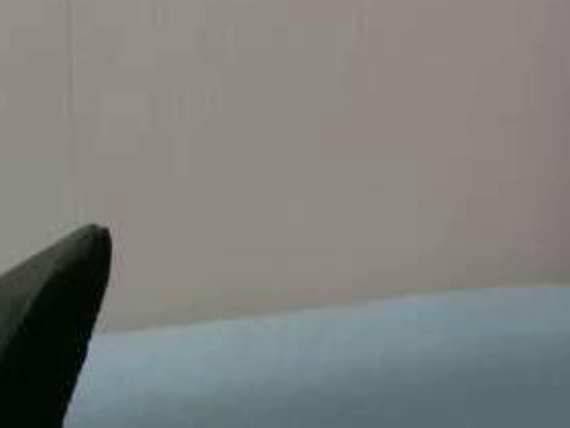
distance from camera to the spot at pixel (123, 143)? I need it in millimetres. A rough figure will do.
671mm or so.
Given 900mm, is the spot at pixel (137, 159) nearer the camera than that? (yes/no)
yes
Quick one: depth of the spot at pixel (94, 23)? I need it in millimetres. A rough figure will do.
The spot at pixel (94, 23) sits about 659mm away.
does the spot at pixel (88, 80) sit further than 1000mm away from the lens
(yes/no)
no
